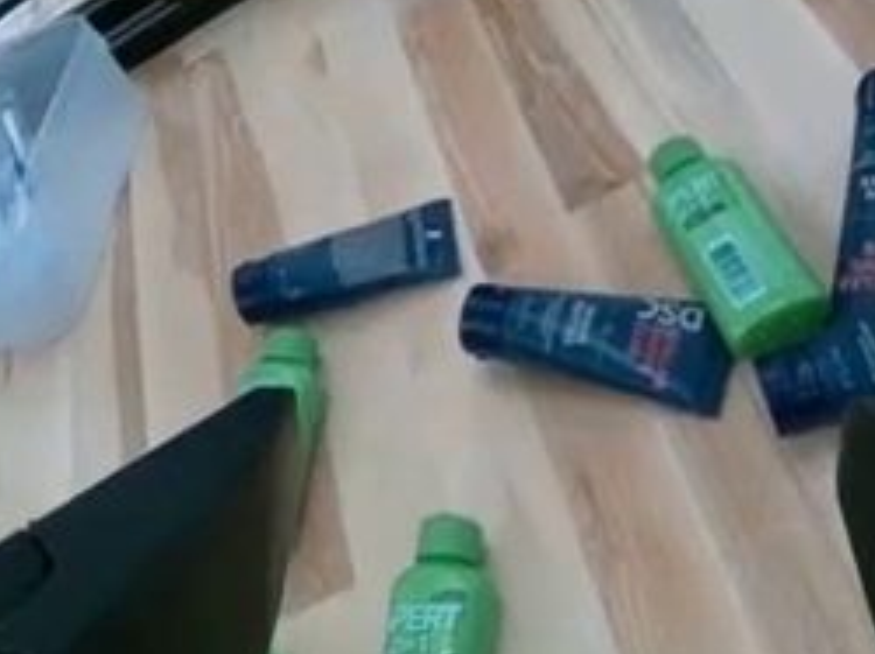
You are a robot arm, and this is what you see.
Suppose the dark navy tube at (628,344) moved straight down the image without any sideways drift. Would it end up in the left half of the frame?
Answer:
no
If the photo is rotated 90 degrees clockwise, which ends up farther left: the dark navy tube or the green bottle at (729,243)?
Answer:
the dark navy tube
